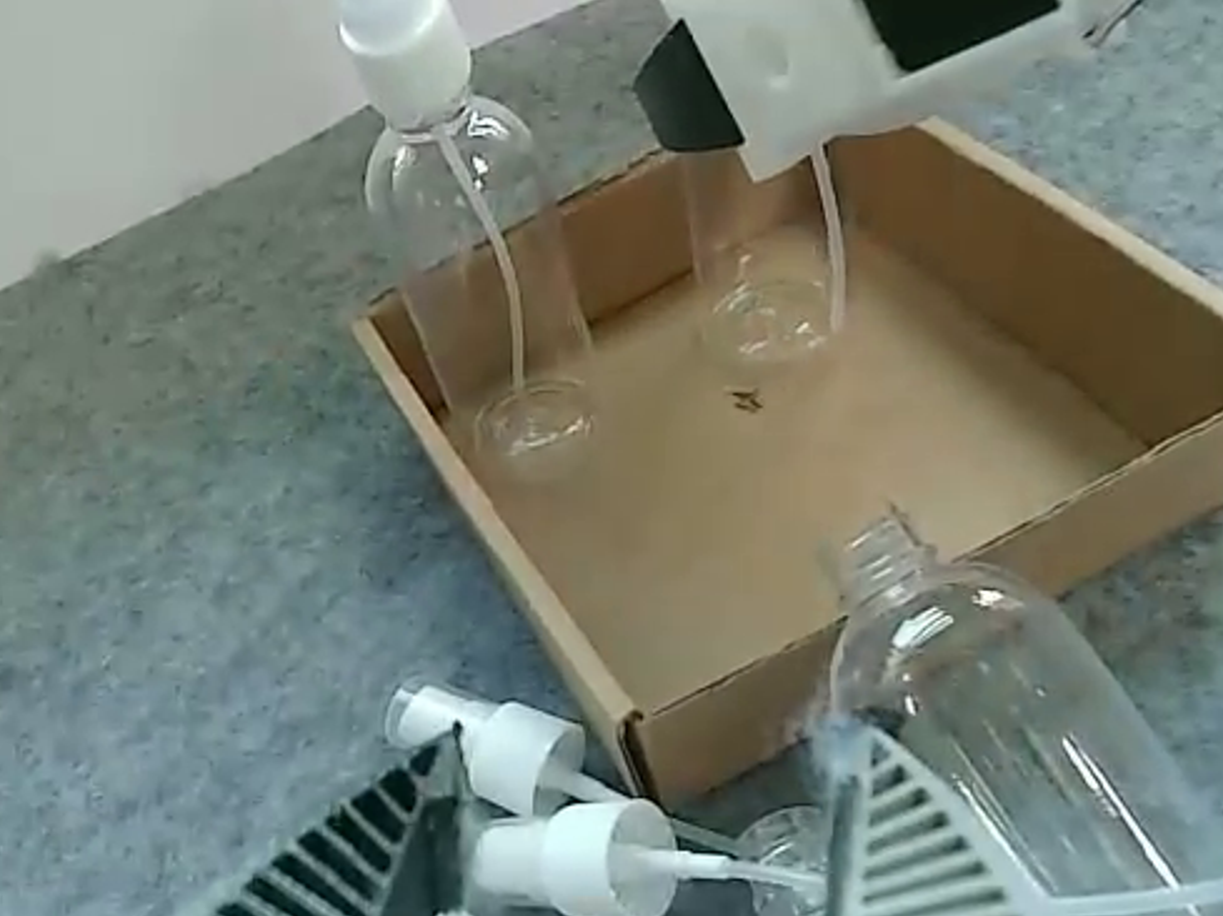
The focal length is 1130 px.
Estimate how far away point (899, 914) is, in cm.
9.4
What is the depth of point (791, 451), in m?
0.288
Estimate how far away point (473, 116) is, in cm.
23.8
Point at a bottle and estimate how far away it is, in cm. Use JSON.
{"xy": [456, 183], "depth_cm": 24.1}
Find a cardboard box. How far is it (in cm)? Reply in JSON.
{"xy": [1039, 384], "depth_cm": 27.8}
